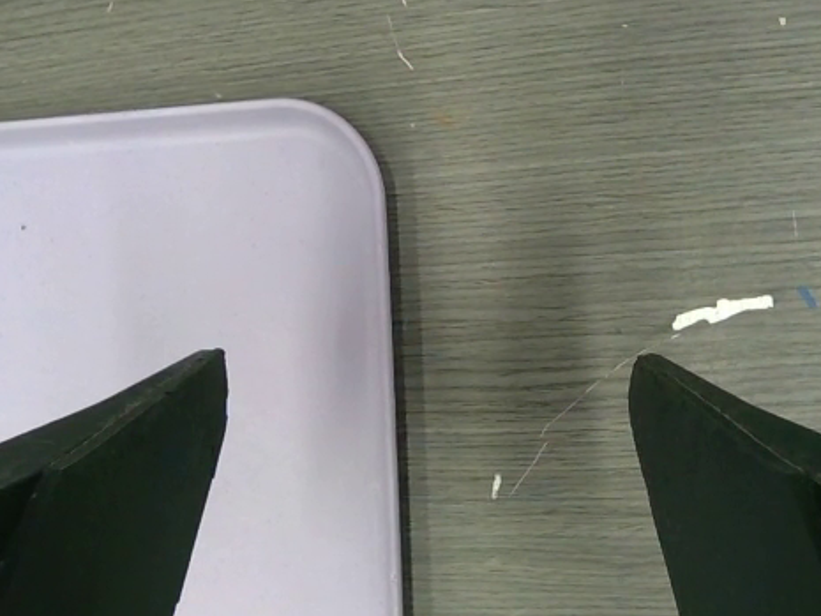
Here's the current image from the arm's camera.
**Question:** How much left-right adjustment before the fingers are lined up with the lilac rectangular tray @ <62, 256>? (in centimeters)
**Answer:** 13.1 centimeters left

**Question:** Given the gripper's current pointing direction, how far ahead of the fingertips is the lilac rectangular tray @ <62, 256>? (in centimeters)
**Answer:** 8.4 centimeters

